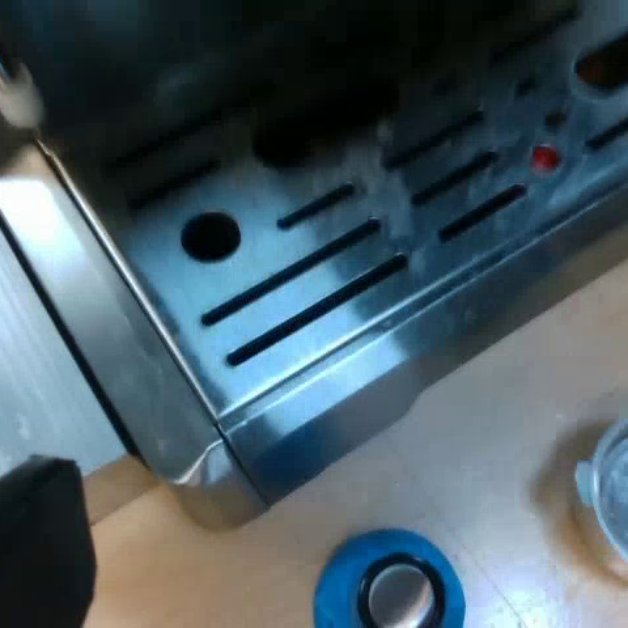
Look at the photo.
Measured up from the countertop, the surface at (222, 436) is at 6 centimetres.
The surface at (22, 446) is 5 centimetres above the countertop.
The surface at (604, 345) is 0 centimetres above the countertop.
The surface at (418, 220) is 6 centimetres above the countertop.
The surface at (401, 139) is 6 centimetres above the countertop.
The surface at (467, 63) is 6 centimetres above the countertop.
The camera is 29 centimetres above the countertop.
